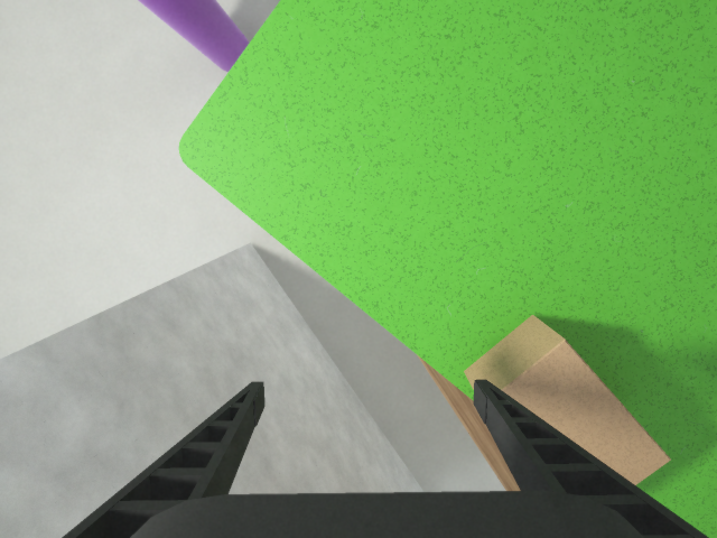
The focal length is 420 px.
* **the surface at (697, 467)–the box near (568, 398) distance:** 0.147 meters
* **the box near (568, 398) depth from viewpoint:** 0.233 meters
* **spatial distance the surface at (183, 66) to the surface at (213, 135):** 0.861 meters
